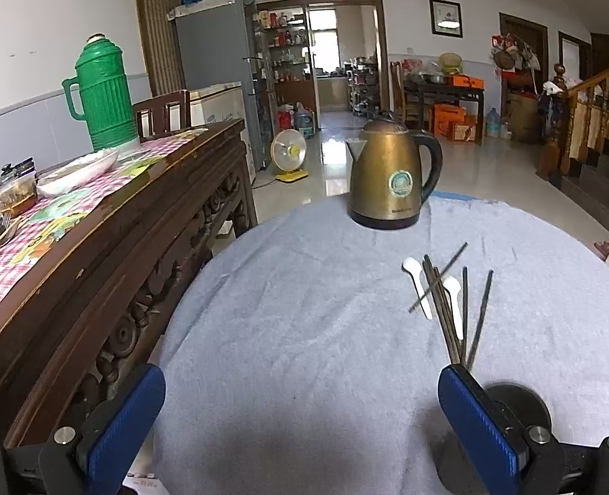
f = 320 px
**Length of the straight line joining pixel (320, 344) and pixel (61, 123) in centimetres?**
159.1

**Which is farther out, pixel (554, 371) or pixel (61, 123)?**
pixel (61, 123)

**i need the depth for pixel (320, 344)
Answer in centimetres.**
40.1

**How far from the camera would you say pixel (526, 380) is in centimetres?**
30.2

